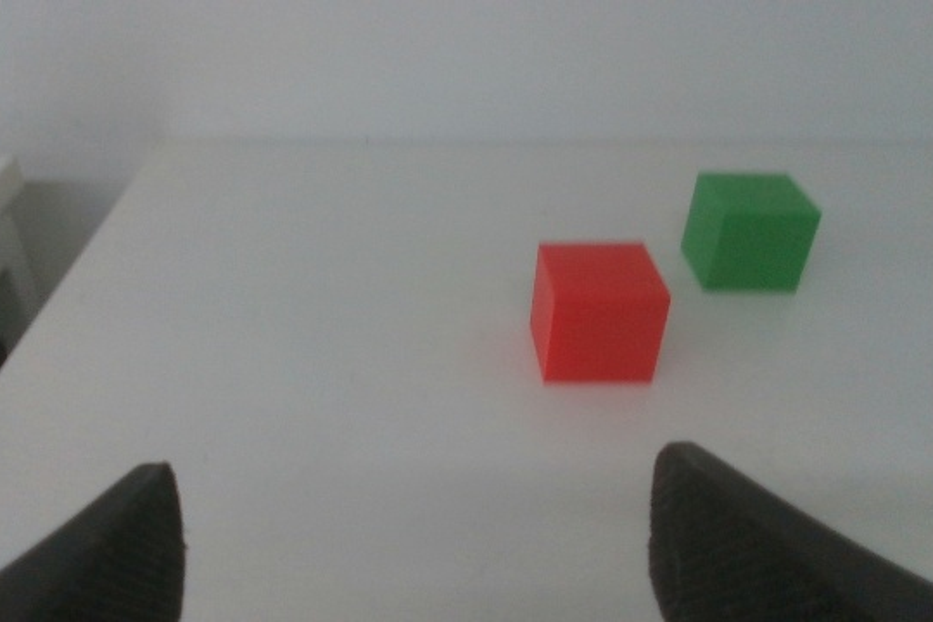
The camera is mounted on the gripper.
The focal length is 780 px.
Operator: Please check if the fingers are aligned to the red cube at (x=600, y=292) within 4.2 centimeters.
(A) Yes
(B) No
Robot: B
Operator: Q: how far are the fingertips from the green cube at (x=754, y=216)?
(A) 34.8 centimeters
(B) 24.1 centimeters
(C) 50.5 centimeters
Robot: A
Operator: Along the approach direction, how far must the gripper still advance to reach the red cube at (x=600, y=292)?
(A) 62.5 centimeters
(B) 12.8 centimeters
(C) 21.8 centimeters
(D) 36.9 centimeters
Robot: C
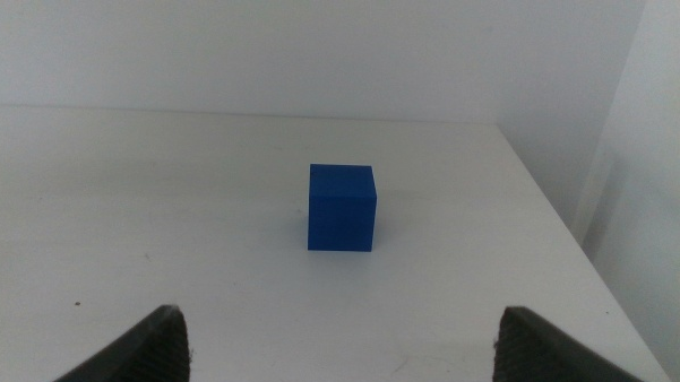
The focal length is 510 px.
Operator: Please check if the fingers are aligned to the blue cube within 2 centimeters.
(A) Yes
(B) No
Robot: B
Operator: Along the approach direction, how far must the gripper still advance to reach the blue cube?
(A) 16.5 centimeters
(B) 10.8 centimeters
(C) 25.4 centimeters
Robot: C
